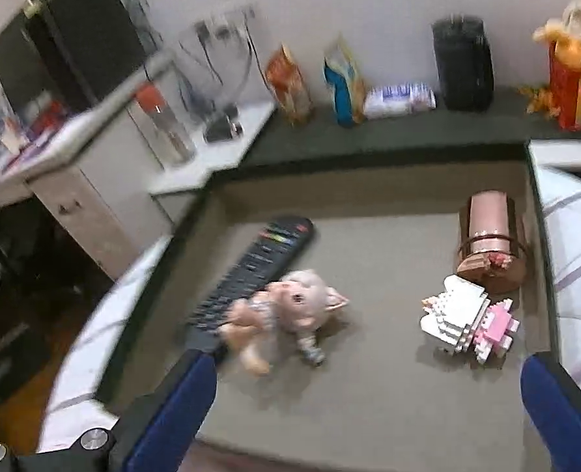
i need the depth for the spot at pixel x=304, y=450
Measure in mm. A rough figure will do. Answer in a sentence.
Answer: The spot at pixel x=304, y=450 appears at a camera distance of 216mm.
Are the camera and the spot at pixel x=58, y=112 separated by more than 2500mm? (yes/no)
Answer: No
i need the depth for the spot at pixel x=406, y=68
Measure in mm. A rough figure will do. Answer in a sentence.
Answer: The estimated depth of the spot at pixel x=406, y=68 from the camera is 1019mm.
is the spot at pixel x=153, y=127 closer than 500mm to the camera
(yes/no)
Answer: No
